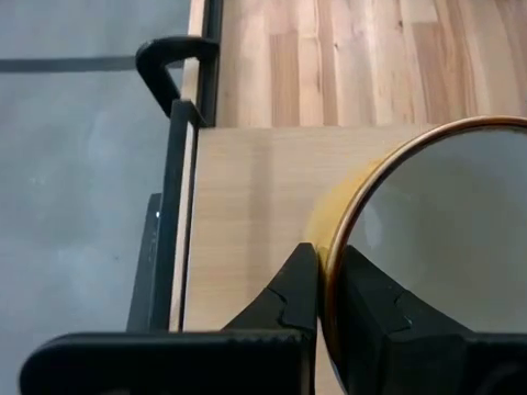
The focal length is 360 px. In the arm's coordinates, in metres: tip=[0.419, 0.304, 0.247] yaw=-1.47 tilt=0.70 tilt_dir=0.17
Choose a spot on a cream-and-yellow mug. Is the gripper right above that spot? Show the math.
Cream-and-yellow mug: pixel (494, 241)
Going straight down, the gripper lands at: (331, 262)
Gap right in the picture ~ 0.061 m
Gap up in the picture ~ 0.011 m
Picture right, in the arm's axes = (cos(yaw), sin(yaw)) = (cos(-1.47), sin(-1.47)) = (0.101, -0.995)
Picture up, in the arm's axes = (-sin(yaw), cos(yaw)) = (0.995, 0.101)
Move = gap right * picture right + gap up * picture up = 0.061 * (0.101, -0.995) + 0.011 * (0.995, 0.101) = (0.017, -0.060) m
Goal = tip + move = (0.419, 0.304) + (0.017, -0.060) = (0.436, 0.244) m
Length of the move = sqrt(0.017**2 + (-0.060)**2) = 0.062 m
Lined up (within 0.02 m)? 0.062 >= 0.02, so no
